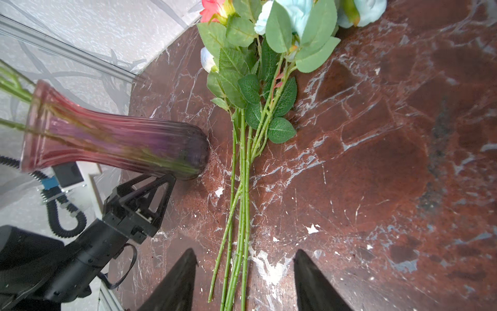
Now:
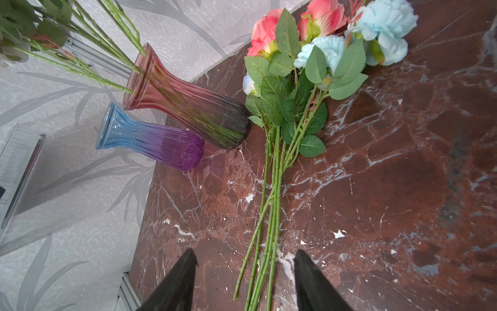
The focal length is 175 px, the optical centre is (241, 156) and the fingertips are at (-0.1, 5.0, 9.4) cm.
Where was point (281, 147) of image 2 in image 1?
[247, 133]
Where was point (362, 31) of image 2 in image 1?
out of view
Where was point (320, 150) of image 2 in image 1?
[290, 135]
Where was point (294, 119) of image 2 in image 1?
[259, 100]
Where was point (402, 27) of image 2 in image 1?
out of view
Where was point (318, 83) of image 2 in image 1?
[283, 52]
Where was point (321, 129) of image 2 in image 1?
[290, 110]
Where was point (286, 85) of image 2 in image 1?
[247, 57]
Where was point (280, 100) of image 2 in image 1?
[241, 77]
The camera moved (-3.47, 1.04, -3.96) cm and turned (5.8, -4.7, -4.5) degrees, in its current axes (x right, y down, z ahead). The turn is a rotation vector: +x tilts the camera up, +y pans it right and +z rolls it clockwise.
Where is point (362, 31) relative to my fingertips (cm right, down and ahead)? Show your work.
Match in image 1: out of view, so can't triangulate
Depth by eye ≈ 19.7 cm
Right of the camera ≈ 13.7 cm
Down from the camera ≈ -13.2 cm
From the fingertips = (right, down, depth) - fingertips = (13.7, -13.2, 19.7) - (-0.1, 5.0, 9.4) = (13.8, -18.2, 10.3) cm
Is that point where the fingertips would close? no
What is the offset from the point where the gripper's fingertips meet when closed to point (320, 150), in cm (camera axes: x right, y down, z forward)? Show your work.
Match in image 1: (290, 135)
Lens distortion: small
Without the rotation = (290, 135) rotated by (-5.8, 4.7, 4.5) degrees = (306, 157)
Shift in x = 306 - 320 = -14 px
Pixels from centre = 306 - 241 = 65 px
Depth = (focal length × move right - pixels from centre × move ahead) / shift = (175 × (-3.47) - 65 × (-3.96)) / (-14) = (-607.25 - (-257.4)) / (-14) = -349.85 / (-14) = 25.0 cm
Right of the camera = (x - centre x) × depth / focal length = (320 - 241) × 25.0 / 175 = 11.3 cm
Down from the camera = (y - centre y) × depth / focal length = (150 - 156) × 25.0 / 175 = -0.9 cm
From the fingertips = (right, down, depth) - fingertips = (11.3, -0.9, 25.0) - (-0.1, 5.0, 9.4) = (11.4, -5.9, 15.6) cm
Is that point where the fingertips would close? no
